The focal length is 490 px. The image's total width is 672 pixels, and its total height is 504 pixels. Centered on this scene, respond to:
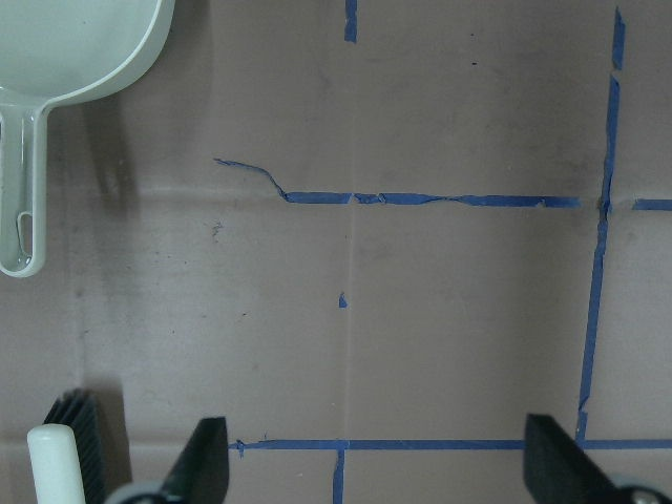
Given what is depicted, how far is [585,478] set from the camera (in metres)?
0.111

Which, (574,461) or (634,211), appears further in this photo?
(634,211)

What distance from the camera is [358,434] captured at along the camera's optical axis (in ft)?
1.569

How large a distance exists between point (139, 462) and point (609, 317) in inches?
18.77

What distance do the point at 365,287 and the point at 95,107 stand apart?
0.946 feet

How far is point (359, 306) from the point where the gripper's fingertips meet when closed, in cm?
29.9

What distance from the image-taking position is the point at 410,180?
441 millimetres

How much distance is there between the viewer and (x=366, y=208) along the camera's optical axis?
1.458 feet

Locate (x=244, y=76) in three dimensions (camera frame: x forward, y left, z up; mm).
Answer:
(425, 82, 153)

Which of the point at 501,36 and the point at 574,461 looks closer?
the point at 574,461

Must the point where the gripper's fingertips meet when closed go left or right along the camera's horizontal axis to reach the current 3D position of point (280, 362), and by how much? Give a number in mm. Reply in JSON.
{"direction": "left", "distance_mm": 66}

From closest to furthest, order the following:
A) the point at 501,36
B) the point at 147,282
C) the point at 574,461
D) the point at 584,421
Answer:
the point at 574,461 → the point at 501,36 → the point at 147,282 → the point at 584,421

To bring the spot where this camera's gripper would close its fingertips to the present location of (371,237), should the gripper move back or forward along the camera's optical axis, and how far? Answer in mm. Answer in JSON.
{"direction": "forward", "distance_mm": 289}

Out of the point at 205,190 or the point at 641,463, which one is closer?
the point at 205,190

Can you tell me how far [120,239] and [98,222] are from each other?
0.98 inches

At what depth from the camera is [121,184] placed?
43.6 cm

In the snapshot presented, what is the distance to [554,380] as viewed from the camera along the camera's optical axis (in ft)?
1.562

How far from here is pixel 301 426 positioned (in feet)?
1.560

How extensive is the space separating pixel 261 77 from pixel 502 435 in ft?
1.341

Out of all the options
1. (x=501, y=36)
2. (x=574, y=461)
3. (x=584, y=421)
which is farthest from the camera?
(x=584, y=421)

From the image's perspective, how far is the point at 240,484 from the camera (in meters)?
0.483

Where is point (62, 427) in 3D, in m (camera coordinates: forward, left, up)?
(0.412, 0.234, -0.149)

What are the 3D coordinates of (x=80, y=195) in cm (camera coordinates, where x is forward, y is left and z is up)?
(43.7, 23.1, 5.0)

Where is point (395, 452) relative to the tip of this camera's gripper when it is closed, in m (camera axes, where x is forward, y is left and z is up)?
(0.322, -0.045, -0.140)

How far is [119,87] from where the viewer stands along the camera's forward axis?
40.9cm

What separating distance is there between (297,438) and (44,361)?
0.250m

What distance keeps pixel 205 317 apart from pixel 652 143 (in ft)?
1.445
